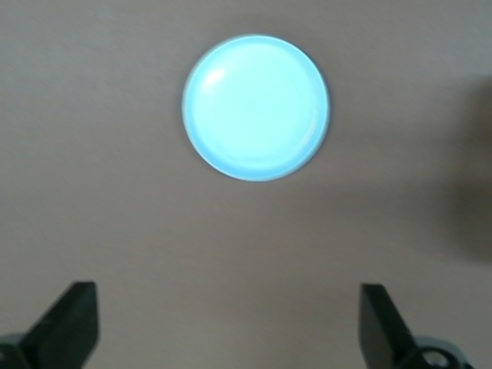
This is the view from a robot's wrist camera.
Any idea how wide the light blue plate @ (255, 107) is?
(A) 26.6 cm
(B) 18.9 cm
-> B
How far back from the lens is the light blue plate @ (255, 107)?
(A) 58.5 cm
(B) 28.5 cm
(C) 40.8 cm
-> A
